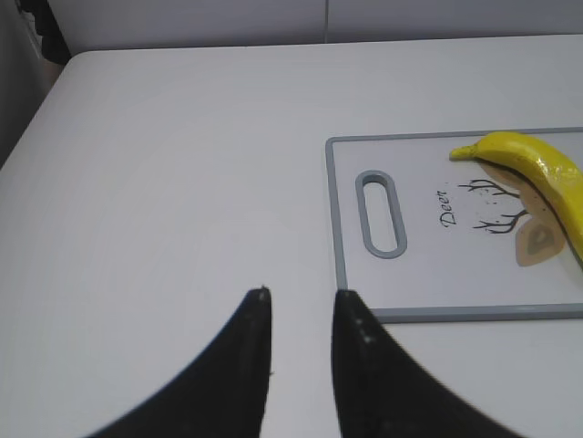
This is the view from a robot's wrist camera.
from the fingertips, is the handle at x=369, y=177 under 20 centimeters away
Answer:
No.
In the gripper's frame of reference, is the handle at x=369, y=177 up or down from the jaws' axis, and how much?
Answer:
Down 6.5 centimeters.
